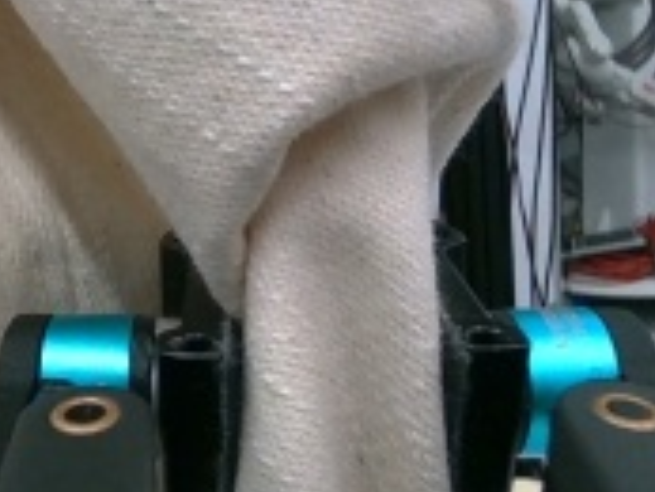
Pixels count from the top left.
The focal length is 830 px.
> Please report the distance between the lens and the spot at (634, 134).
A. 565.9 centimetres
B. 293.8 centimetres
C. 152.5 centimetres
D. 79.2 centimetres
B. 293.8 centimetres
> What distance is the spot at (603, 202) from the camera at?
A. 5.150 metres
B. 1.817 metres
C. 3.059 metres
C. 3.059 metres
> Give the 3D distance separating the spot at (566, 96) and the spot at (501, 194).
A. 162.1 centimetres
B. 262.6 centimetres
A. 162.1 centimetres
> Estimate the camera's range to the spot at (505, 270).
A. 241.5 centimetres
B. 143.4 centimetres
B. 143.4 centimetres
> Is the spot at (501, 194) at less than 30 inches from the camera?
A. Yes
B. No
B. No
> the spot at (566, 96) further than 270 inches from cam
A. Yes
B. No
B. No
